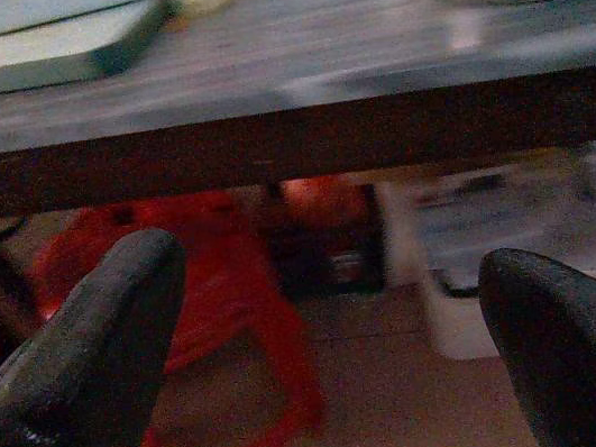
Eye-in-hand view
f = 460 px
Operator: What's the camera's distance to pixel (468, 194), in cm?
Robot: 91.3 cm.
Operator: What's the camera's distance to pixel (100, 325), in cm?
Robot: 6.6 cm.
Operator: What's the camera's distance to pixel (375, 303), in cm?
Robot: 109.5 cm.
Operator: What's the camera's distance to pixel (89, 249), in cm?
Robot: 66.9 cm.
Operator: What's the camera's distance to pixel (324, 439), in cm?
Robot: 85.4 cm.
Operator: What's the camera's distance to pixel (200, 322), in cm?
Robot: 57.6 cm.
